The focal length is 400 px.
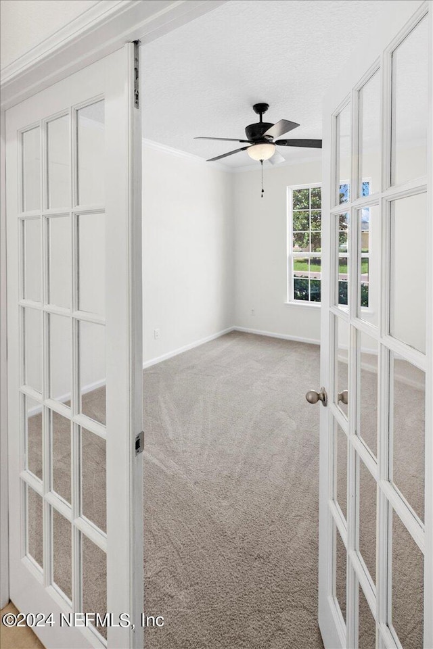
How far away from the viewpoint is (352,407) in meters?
1.07

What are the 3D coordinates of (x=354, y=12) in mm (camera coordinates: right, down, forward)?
(769, -1744, 2221)

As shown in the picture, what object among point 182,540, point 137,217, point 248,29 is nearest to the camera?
point 137,217

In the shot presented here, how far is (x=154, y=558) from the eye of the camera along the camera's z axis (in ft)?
6.23

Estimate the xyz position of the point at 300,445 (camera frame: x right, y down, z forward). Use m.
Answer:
(0.63, 0.91, 2.97)

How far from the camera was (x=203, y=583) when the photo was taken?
5.71ft

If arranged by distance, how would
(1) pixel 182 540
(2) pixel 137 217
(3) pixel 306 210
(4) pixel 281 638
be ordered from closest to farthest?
(2) pixel 137 217
(4) pixel 281 638
(1) pixel 182 540
(3) pixel 306 210

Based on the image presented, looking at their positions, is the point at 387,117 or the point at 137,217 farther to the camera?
the point at 137,217

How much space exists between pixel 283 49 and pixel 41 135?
6.70 feet

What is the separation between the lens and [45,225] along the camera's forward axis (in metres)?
1.35

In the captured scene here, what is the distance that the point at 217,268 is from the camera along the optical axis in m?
6.36

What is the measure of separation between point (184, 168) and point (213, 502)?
448 cm

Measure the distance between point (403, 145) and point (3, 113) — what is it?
1466 millimetres

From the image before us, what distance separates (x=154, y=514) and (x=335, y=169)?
195 cm

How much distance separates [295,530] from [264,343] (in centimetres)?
414

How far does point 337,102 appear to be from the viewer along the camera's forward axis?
45.3 inches

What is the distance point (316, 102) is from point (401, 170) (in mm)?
3401

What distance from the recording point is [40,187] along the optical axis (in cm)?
135

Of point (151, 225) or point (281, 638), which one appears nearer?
point (281, 638)

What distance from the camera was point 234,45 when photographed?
2.57 metres

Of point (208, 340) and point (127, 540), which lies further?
point (208, 340)

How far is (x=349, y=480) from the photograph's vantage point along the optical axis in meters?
1.11

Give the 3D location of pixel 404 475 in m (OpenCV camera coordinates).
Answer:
(0.38, 0.30, 0.80)
